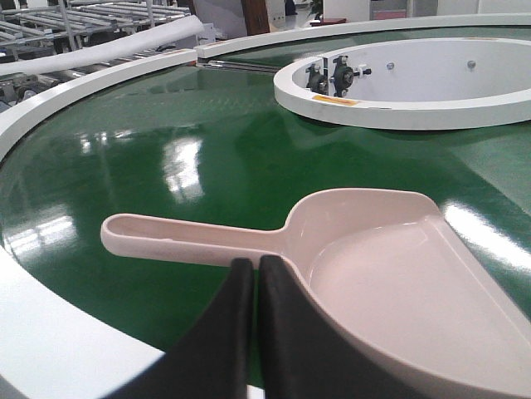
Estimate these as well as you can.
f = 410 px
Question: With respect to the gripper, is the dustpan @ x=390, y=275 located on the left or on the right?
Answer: right

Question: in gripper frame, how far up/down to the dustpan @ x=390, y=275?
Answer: down 4.9 inches

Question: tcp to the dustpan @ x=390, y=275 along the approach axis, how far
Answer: 7.2 inches

